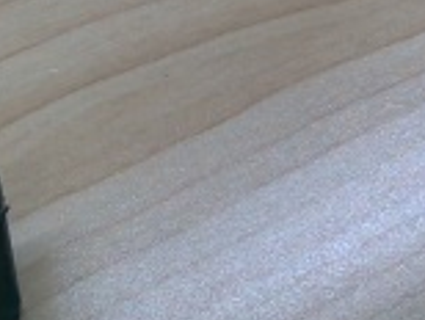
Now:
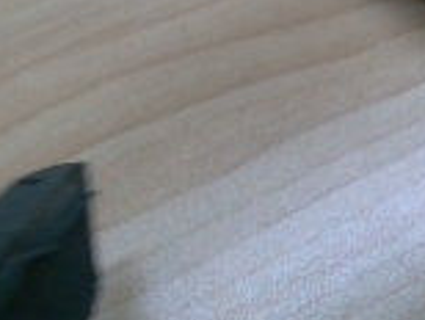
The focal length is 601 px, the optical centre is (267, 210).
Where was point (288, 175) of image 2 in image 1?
[282, 129]
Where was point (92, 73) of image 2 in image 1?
[59, 18]
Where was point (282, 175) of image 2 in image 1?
[276, 129]
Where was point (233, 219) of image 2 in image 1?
[219, 179]
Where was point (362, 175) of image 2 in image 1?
[367, 129]
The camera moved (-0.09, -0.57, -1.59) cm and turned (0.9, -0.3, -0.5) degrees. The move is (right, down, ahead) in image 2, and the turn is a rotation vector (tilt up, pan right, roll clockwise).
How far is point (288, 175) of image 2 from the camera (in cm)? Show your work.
Same point in image 1: (282, 129)
Lens distortion: small
With the camera's turn undone = (282, 129) rotated by (-0.9, 0.3, 0.5) degrees = (286, 139)
Shift in y = 139 - 175 = -36 px
Pixels from centre = 139 - 210 = -71 px
Depth = (focal length × move down - pixels from centre × move ahead) / shift = (601 × (-0.57) - (-71) × (-1.59)) / (-36) = (-342.57 - 112.89) / (-36) = -455.46 / (-36) = 12.7 cm
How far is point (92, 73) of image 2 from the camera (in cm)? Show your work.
Same point in image 1: (59, 18)
Lens distortion: small
With the camera's turn undone = (59, 18) rotated by (-0.9, 0.3, 0.5) degrees = (65, 27)
Shift in y = 27 - 73 = -46 px
Pixels from centre = 27 - 210 = -183 px
Depth = (focal length × move down - pixels from centre × move ahead) / shift = (601 × (-0.57) - (-183) × (-1.59)) / (-46) = (-342.57 - 290.97) / (-46) = -633.54 / (-46) = 13.8 cm
